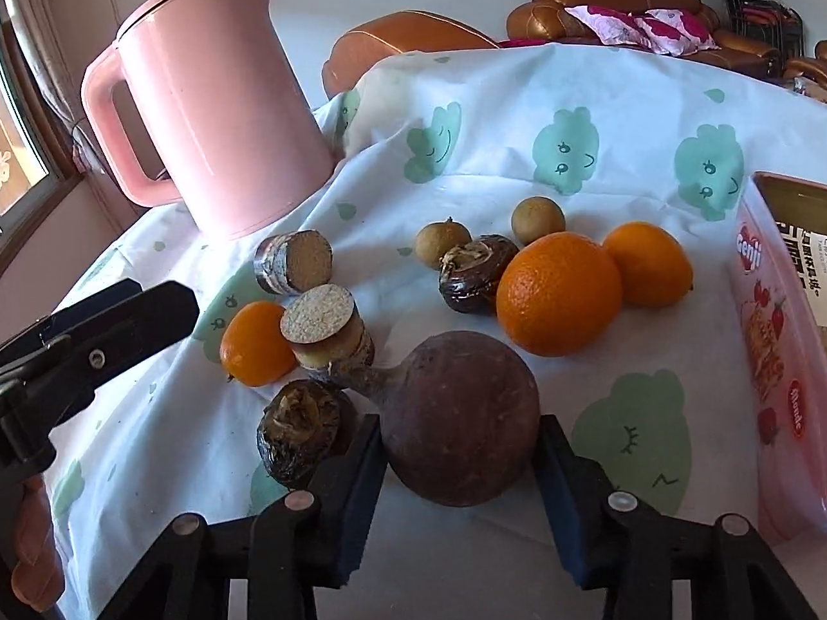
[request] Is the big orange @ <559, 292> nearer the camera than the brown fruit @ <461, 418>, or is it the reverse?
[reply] brown fruit
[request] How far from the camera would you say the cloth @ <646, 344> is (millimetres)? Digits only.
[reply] 141
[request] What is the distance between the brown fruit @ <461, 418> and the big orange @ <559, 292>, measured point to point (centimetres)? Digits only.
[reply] 5.4
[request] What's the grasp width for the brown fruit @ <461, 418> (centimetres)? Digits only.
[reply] 4.3
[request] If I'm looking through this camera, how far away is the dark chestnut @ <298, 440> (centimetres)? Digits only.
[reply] 12.2
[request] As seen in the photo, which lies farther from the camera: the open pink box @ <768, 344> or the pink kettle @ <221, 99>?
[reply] pink kettle
